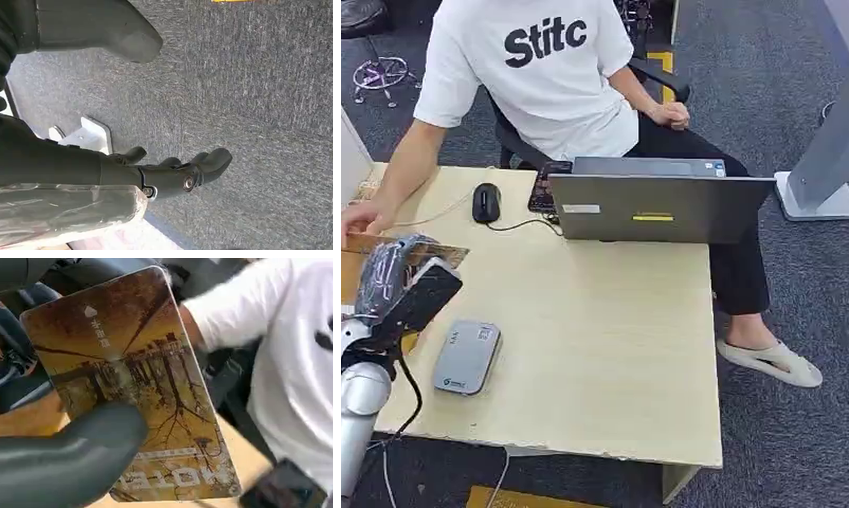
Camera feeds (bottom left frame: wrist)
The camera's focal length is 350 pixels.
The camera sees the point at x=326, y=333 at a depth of 654 mm.
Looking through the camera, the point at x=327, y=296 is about 641 mm away.
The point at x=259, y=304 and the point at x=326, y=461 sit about 335 mm from each other.
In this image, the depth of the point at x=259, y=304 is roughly 674 mm.
